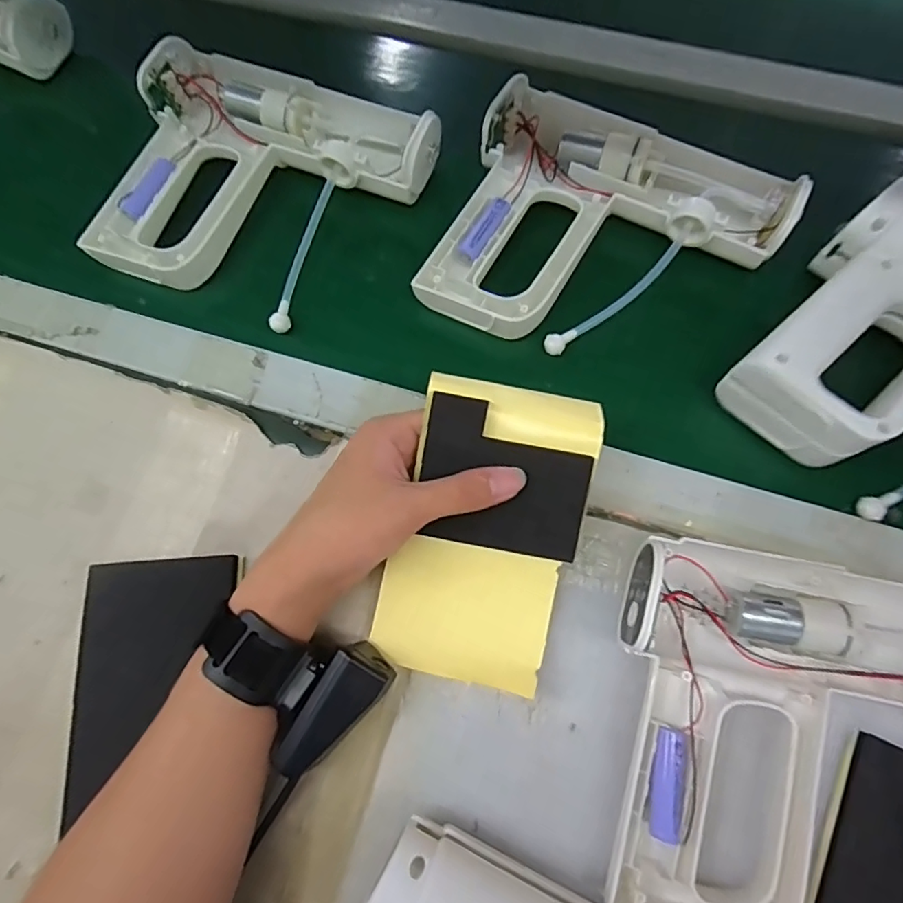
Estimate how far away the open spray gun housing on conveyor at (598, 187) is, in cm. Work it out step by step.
Endpoints: (486, 107), (799, 221)
Physical size: about 22.5 cm
Size in the image = sqrt((799 - 486)^2 + (221 - 107)^2) = 333 px
Focal length: about 550 px
Distance from the camera = focal length * physical size / size in the image = 550 * 22.5 / 333 = 37.2 cm
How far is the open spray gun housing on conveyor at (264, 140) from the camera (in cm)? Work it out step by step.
Endpoints: (136, 73), (430, 178)
Physical size: about 22.7 cm
Size in the image = sqrt((430 - 136)^2 + (178 - 73)^2) = 312 px
Distance from the camera = focal length * physical size / size in the image = 550 * 22.7 / 312 = 40.0 cm
